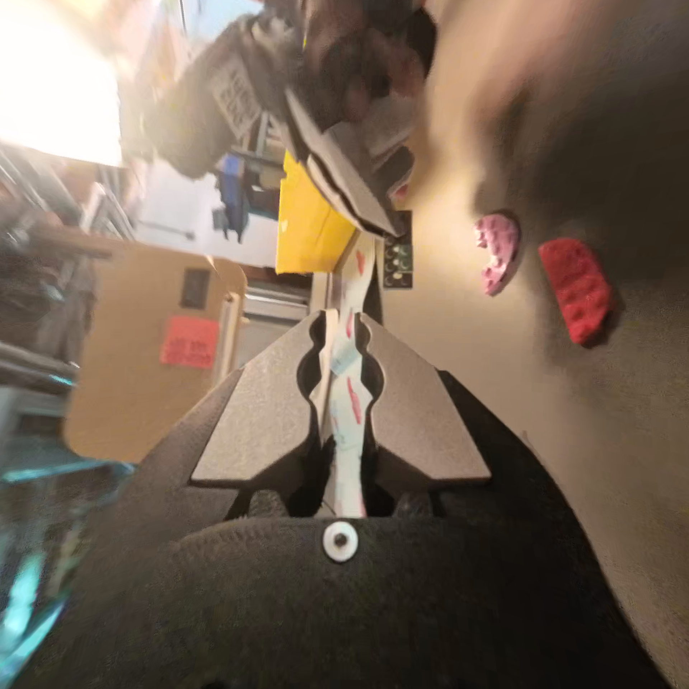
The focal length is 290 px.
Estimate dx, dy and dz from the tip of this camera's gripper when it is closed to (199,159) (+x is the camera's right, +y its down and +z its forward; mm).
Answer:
(-102, -115, 51)

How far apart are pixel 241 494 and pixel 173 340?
1.563 ft

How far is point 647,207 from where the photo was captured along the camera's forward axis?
9.8cm

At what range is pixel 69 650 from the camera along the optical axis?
42mm

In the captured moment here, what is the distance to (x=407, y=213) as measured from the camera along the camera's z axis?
0.539 ft

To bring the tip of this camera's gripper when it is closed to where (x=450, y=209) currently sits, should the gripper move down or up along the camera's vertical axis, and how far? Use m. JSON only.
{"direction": "up", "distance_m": 0.082}

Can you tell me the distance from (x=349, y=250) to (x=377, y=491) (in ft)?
1.140

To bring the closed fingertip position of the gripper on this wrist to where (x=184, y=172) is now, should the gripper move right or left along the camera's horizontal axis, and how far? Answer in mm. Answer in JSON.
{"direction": "left", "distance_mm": 112}

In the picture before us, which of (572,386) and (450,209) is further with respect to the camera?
(450,209)

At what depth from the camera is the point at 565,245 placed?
4.71 inches

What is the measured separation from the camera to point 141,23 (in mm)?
3773

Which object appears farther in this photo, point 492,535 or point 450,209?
point 450,209

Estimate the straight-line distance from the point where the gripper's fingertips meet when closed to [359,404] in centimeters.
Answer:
16.2

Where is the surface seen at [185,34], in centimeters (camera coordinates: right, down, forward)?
(-264.9, -516.3, 481.1)

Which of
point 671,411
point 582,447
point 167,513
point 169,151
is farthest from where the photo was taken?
point 169,151

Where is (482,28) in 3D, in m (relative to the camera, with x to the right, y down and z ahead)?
(0.096, -0.220, 0.201)

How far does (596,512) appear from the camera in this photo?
3.94 inches

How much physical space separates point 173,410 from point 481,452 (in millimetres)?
488

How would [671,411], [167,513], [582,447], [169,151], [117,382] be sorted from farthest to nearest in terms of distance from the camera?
[117,382], [169,151], [582,447], [671,411], [167,513]

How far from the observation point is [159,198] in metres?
4.797

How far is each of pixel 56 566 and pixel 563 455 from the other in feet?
19.141

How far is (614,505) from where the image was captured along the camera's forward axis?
96 millimetres

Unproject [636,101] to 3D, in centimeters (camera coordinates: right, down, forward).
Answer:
(10.7, -8.9, 10.6)

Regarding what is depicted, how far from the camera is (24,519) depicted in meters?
3.037

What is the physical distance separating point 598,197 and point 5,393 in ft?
10.863

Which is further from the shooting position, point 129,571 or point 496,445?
point 496,445

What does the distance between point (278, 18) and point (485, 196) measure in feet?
0.509
